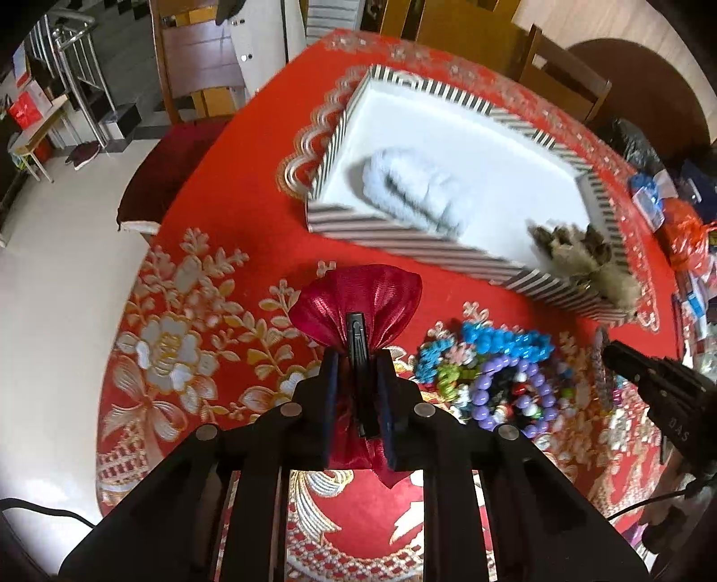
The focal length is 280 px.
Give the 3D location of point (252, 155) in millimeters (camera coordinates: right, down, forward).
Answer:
(-88, -117, 203)

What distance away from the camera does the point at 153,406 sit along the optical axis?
12.7 cm

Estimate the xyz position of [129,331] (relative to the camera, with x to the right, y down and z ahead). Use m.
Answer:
(-0.153, 0.026, 0.140)

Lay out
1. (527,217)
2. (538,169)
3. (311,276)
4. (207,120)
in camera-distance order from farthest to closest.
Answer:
(207,120) > (538,169) > (527,217) > (311,276)

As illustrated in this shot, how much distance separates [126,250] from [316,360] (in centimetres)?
124.6

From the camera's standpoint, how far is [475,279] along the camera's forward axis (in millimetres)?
189

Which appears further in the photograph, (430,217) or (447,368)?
(430,217)

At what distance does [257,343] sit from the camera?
15.3cm

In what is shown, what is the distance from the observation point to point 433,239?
6.15 inches

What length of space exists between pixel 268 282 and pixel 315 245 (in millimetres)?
40

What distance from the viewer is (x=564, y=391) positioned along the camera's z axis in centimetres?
16.3

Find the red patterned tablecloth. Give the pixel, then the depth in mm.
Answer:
(233, 215), 180 mm

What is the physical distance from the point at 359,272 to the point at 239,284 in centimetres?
8.2

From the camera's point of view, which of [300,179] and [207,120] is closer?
[300,179]

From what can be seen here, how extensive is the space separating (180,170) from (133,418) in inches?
25.98

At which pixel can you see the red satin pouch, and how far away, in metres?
(359, 300), 0.122 metres

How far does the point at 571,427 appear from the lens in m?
0.157

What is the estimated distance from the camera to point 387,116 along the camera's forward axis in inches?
9.50

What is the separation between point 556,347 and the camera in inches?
7.10
